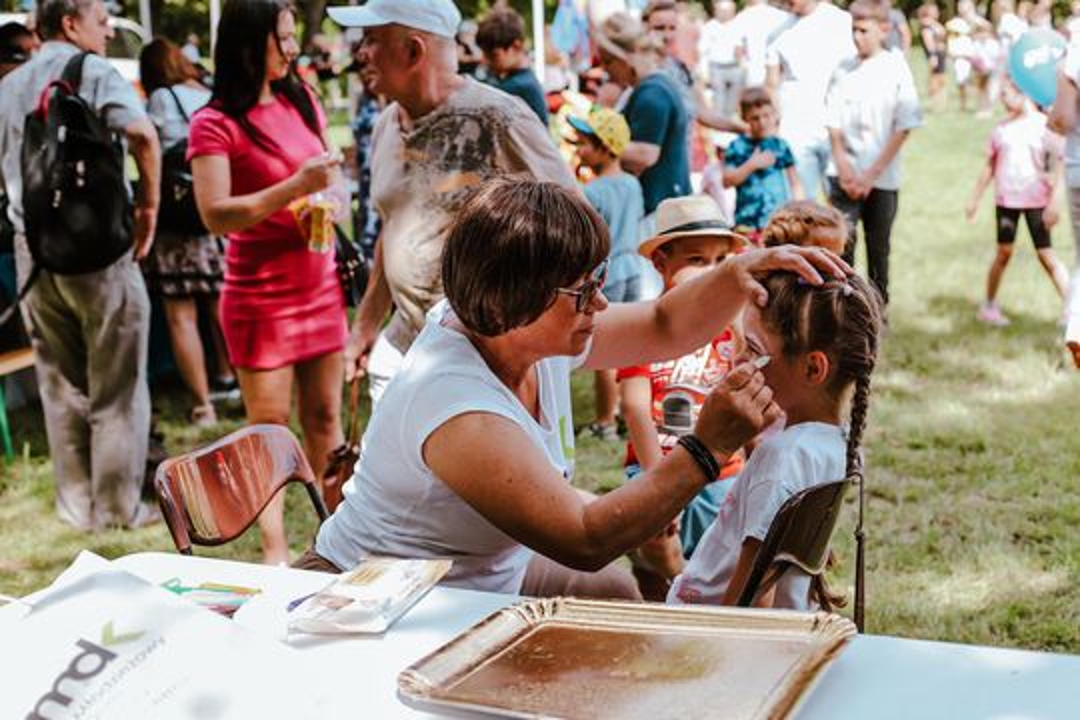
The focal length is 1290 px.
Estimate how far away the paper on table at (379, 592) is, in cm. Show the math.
Edges: (308, 634), (440, 558)
Real size ≈ 20.1 cm
Size in the image = √((440 − 308)² + (634 − 558)²) = 152 px
Distance from the camera = focal length × real size / size in the image = 1290 × 20.1 / 152 = 170.6 cm
